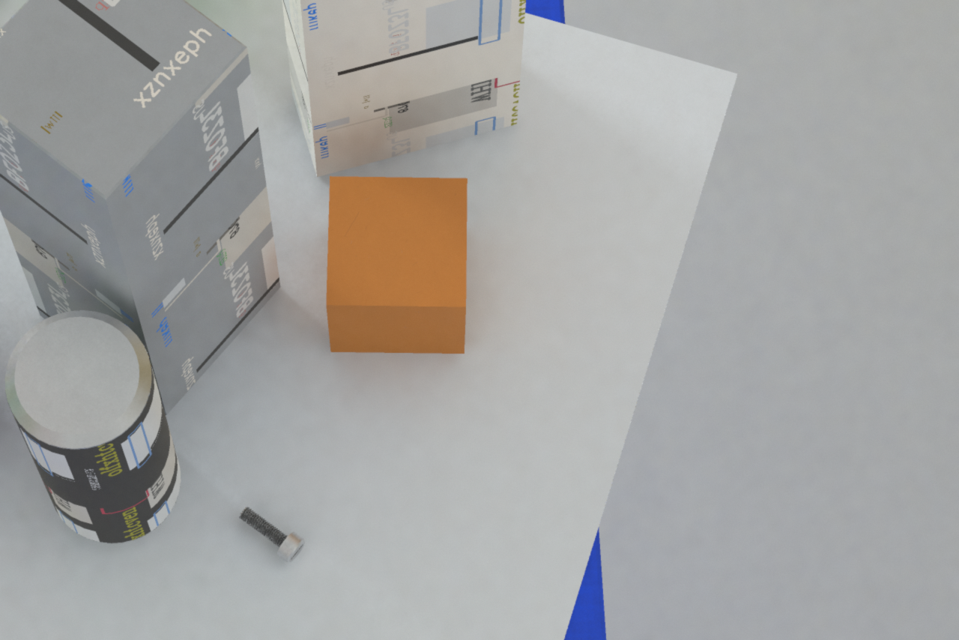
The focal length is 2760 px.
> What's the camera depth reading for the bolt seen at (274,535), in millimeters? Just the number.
1106
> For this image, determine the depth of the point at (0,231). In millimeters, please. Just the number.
1158
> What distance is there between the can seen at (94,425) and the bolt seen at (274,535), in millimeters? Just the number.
139
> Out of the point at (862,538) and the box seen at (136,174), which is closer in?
box seen at (136,174)
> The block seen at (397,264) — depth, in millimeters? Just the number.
1096
